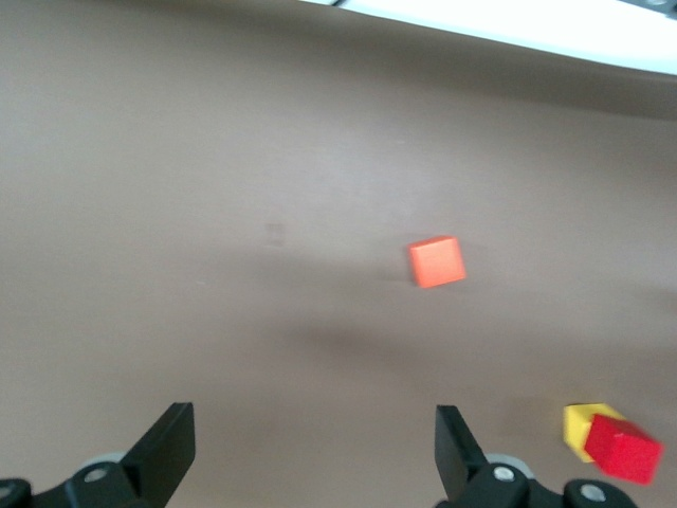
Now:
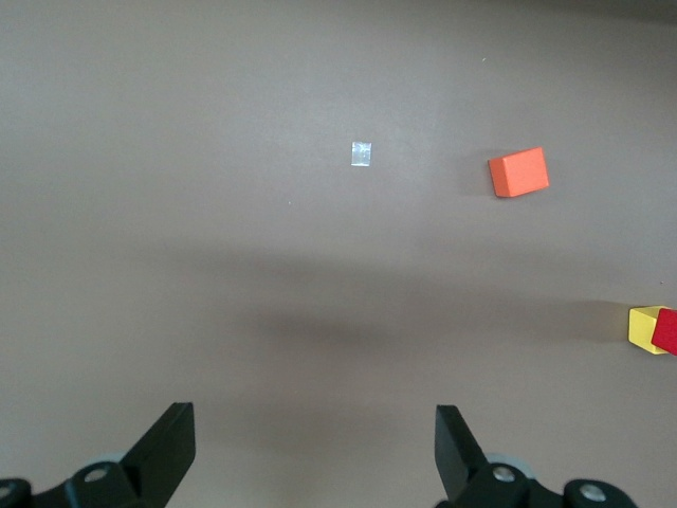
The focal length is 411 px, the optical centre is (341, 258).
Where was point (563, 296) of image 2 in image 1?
[490, 390]
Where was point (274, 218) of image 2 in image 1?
[186, 295]
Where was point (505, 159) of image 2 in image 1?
[414, 249]
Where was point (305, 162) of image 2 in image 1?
[218, 240]
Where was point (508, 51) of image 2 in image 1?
[428, 134]
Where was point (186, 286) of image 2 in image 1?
[97, 359]
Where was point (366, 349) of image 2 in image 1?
[279, 435]
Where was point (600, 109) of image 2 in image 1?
[526, 195]
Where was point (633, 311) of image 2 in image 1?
[569, 409]
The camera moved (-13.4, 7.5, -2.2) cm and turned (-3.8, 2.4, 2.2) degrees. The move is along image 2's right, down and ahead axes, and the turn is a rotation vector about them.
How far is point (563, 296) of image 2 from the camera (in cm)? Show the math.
In image 1: (490, 390)
Lens distortion: small
With the camera's turn undone = (490, 390) rotated by (3.8, -2.4, -2.2) degrees = (473, 354)
Disparity in x = 473 − 563 = -90 px
Pixels from centre = 473 − 341 = 132 px
Depth = (focal length × move right − pixels from centre × move ahead) / disparity = (411 × (-13.4) − 132 × (-2.2)) / (-90) = (-5507.4 − (-290.4)) / (-90) = -5217 / (-90) = 58.0 cm
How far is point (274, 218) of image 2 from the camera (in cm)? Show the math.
In image 1: (186, 295)
Lens distortion: small
With the camera's turn undone = (186, 295) rotated by (3.8, -2.4, -2.2) degrees = (168, 274)
Disparity in x = 168 − 274 = -106 px
Pixels from centre = 168 − 341 = -173 px
Depth = (focal length × move right − pixels from centre × move ahead) / disparity = (411 × (-13.4) − (-173) × (-2.2)) / (-106) = (-5507.4 − 380.6) / (-106) = -5888 / (-106) = 55.5 cm
